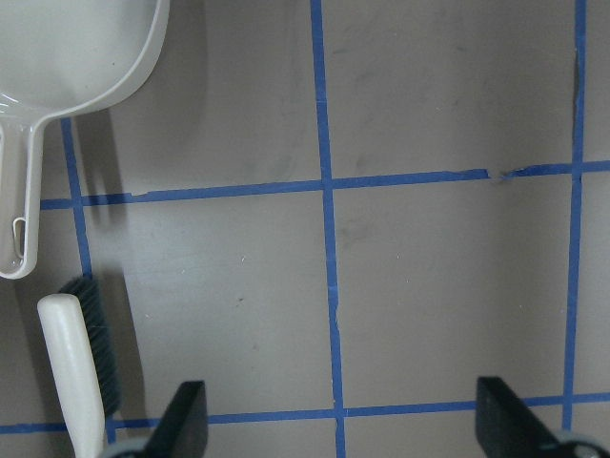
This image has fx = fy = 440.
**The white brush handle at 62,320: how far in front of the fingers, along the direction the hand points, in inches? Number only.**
9.0

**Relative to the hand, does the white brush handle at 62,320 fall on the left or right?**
left

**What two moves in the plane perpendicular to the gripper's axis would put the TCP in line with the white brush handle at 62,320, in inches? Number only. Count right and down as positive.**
-9.2, 1.8

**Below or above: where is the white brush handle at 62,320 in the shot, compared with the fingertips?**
above

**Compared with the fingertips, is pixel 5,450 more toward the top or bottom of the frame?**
bottom

